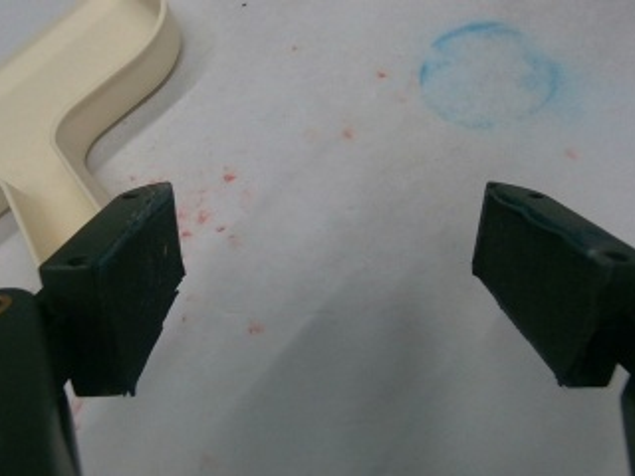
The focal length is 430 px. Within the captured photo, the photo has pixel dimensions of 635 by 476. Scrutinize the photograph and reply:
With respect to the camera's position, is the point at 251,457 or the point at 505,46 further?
the point at 505,46

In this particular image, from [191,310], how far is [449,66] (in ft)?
0.410

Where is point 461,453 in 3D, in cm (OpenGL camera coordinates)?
(3.5, -5.3, -10.6)

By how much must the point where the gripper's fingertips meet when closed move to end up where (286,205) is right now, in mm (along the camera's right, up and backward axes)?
(-12, 7, -40)

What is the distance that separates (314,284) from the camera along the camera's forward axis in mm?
133

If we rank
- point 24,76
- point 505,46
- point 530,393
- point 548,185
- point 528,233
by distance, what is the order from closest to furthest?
point 528,233, point 530,393, point 548,185, point 505,46, point 24,76

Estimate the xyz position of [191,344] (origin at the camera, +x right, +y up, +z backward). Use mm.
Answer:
(-39, -33, -133)

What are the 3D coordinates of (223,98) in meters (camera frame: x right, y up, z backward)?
(-0.039, 0.058, -0.176)

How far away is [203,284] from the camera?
14.1cm

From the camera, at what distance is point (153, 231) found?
0.094 m

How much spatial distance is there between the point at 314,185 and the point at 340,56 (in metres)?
0.060

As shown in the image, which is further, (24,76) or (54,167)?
(24,76)

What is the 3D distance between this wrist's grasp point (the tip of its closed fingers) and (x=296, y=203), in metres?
0.041

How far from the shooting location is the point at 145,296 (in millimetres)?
88

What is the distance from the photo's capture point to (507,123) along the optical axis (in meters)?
0.142

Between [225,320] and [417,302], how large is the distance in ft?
0.193

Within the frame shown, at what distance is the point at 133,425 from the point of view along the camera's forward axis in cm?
12.6

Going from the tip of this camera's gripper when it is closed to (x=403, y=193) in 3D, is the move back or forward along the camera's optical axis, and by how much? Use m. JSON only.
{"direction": "forward", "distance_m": 0.032}

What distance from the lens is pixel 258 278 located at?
0.138 meters

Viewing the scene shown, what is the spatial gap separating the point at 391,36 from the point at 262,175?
76mm

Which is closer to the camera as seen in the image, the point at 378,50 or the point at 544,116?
the point at 544,116

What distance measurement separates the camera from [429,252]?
0.130 m

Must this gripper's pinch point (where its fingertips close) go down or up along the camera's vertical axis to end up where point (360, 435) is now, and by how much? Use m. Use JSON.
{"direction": "down", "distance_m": 0.056}

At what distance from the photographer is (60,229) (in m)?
0.159

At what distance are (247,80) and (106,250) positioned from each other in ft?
0.405

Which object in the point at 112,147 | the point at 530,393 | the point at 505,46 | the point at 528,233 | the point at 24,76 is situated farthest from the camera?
the point at 24,76

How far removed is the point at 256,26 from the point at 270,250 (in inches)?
4.36
